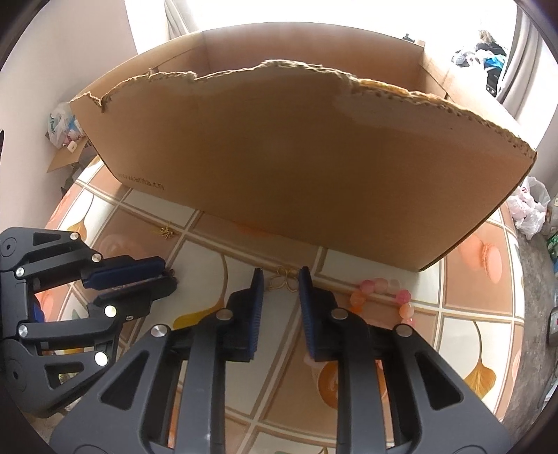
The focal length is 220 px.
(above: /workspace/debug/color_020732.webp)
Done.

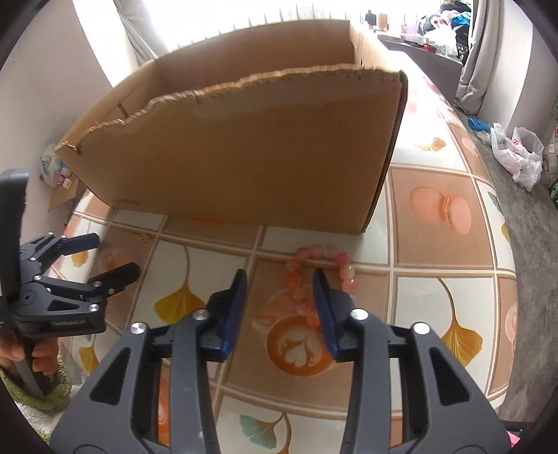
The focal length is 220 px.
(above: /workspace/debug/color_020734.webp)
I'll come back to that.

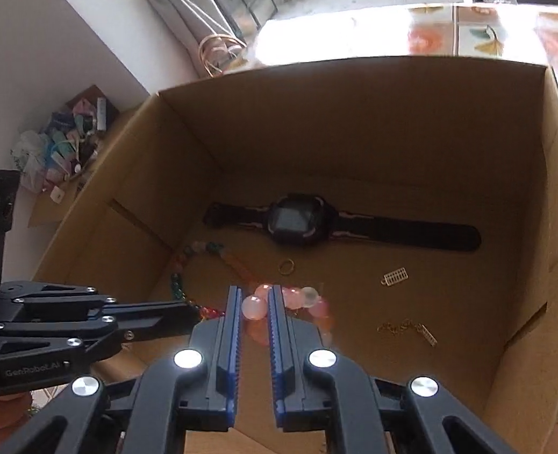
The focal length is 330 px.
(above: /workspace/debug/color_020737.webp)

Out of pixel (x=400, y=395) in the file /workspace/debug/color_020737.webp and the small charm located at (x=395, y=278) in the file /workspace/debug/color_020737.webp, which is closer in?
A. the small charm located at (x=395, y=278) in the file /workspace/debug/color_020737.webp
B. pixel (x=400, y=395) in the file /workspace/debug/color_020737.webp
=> B. pixel (x=400, y=395) in the file /workspace/debug/color_020737.webp
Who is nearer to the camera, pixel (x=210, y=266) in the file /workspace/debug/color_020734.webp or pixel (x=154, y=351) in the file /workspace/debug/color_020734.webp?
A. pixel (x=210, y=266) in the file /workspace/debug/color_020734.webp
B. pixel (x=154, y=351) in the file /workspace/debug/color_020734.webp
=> B. pixel (x=154, y=351) in the file /workspace/debug/color_020734.webp
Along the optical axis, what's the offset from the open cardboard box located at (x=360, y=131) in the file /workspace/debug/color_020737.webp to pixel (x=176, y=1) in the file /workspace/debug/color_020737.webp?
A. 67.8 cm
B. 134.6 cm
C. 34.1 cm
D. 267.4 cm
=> A. 67.8 cm
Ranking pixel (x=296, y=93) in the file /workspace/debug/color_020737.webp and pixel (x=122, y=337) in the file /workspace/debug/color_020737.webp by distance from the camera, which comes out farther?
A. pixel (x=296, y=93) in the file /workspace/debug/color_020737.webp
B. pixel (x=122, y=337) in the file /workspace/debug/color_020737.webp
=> A. pixel (x=296, y=93) in the file /workspace/debug/color_020737.webp
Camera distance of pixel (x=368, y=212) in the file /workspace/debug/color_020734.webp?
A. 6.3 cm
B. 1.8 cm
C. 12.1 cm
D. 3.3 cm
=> C. 12.1 cm
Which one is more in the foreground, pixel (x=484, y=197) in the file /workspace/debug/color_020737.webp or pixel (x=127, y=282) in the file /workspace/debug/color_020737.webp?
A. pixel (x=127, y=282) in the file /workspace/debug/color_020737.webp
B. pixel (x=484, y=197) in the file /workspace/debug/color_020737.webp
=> B. pixel (x=484, y=197) in the file /workspace/debug/color_020737.webp
